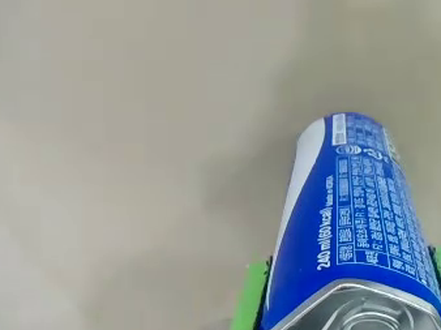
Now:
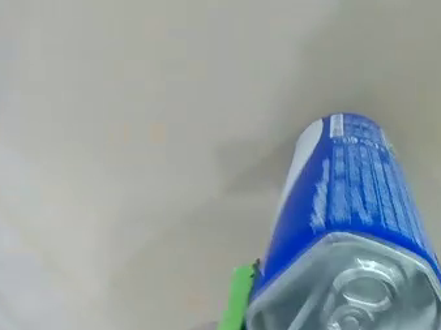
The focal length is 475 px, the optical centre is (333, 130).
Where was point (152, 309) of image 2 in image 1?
[125, 302]
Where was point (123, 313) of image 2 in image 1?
[95, 307]
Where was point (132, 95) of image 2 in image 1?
[116, 83]
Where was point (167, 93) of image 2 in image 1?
[150, 81]
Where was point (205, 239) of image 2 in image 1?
[181, 227]
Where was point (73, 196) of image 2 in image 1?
[52, 183]
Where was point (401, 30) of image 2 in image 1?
[371, 25]
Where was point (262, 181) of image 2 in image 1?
[238, 169]
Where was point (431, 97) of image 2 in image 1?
[399, 88]
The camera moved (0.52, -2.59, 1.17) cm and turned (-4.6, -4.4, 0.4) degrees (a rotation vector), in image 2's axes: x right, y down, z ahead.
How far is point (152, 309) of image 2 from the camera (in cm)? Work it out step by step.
Same point in image 1: (125, 302)
Lens distortion: too large to triangulate
Depth ≈ 26.4 cm
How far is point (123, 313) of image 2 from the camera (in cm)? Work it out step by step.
Same point in image 1: (95, 307)
Lens distortion: too large to triangulate
Depth ≈ 26.6 cm
